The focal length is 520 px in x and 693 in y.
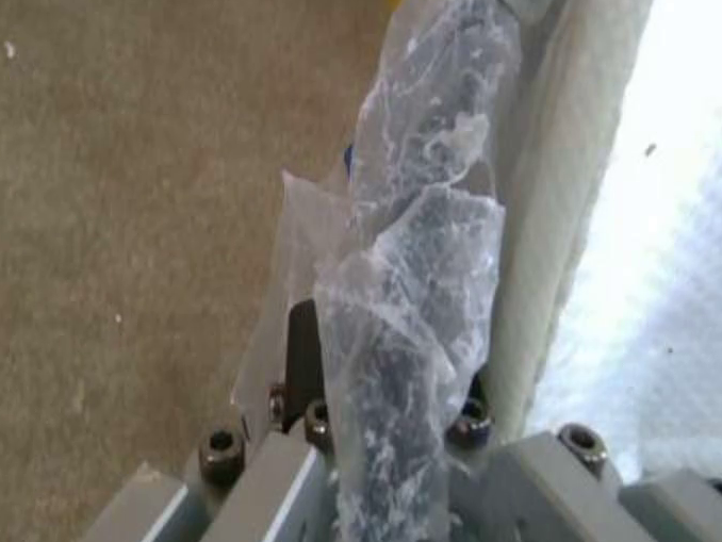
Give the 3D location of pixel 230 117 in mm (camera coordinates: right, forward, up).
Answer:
(-136, 538, 120)

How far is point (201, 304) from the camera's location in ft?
1.413

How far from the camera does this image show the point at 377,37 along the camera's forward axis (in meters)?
0.714

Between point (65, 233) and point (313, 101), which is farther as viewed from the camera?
point (313, 101)

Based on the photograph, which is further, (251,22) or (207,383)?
(251,22)

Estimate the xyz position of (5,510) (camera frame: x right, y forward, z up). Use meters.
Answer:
(-0.227, 0.309, -0.115)

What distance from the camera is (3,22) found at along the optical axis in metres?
0.474

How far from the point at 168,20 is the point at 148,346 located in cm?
30.7

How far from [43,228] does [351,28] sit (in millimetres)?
439

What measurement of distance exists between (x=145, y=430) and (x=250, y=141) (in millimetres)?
257

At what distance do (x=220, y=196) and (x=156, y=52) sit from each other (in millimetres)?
153

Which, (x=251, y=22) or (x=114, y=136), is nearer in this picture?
(x=114, y=136)

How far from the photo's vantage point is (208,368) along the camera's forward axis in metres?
0.408

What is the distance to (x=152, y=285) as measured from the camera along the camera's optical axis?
0.419 meters

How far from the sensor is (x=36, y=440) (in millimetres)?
334

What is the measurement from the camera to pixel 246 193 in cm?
50.3

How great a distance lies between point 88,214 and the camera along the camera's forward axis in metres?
0.423
